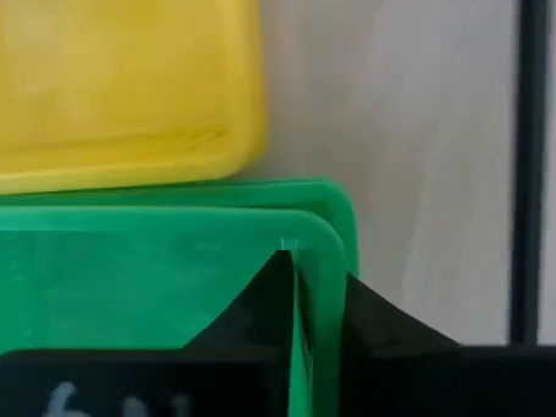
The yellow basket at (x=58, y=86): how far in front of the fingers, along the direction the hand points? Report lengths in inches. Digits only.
2.7
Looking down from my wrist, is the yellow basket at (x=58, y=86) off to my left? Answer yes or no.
yes
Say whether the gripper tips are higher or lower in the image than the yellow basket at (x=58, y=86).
lower
